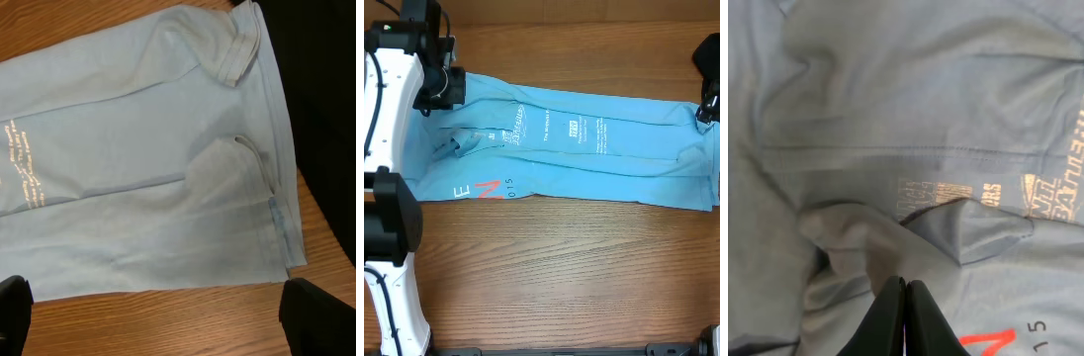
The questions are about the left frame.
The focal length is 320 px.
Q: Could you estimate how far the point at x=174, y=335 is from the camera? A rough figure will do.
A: 32 centimetres
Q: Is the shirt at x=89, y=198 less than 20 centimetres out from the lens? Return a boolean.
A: false
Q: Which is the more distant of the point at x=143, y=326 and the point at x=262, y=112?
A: the point at x=143, y=326
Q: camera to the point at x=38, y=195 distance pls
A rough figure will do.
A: 32 centimetres
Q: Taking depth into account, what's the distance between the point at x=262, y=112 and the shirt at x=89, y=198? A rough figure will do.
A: 18 centimetres
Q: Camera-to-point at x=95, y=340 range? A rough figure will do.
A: 34 centimetres
